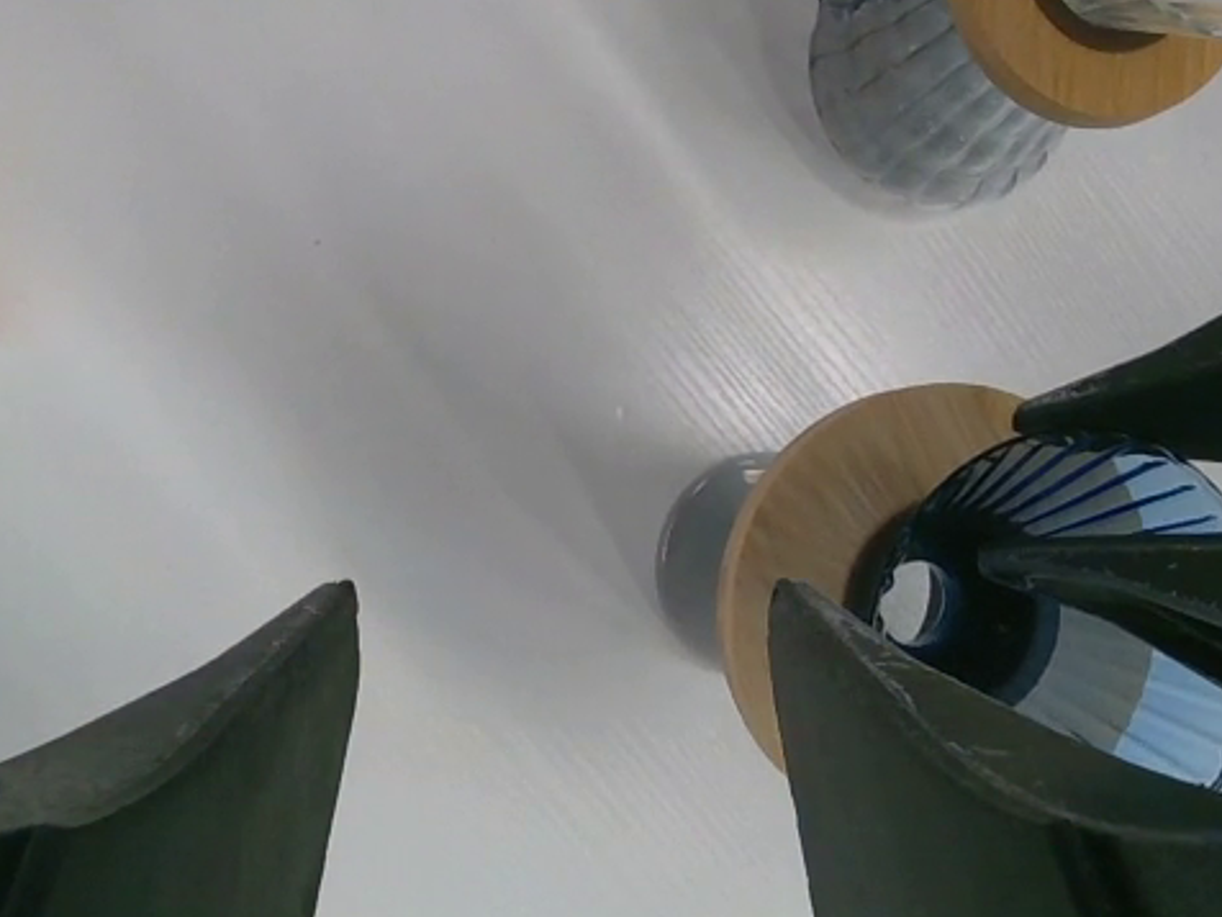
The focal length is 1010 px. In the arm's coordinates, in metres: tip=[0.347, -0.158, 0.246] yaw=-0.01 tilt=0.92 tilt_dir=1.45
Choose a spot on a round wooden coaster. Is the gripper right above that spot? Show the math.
Round wooden coaster: at (866, 463)
Where the gripper would land: (485, 550)
Error right in the image ≈ 0.091 m
Error up in the image ≈ 0.026 m
Image right, in the arm's axes = (cos(yaw), sin(yaw)) = (cos(-0.01), sin(-0.01)) = (1.000, -0.010)
Image up, in the arm's axes = (-sin(yaw), cos(yaw)) = (0.010, 1.000)
Move = error right × image right + error up × image up = 0.091 × (1.000, -0.010) + 0.026 × (0.010, 1.000) = (0.091, 0.025) m
New position = tip + move = (0.347, -0.158) + (0.091, 0.025) = (0.438, -0.133) m
Length of the move = √(0.091² + 0.025²) = 0.094 m
Lined up (within 0.02 m)? 0.094 ≥ 0.02, so no
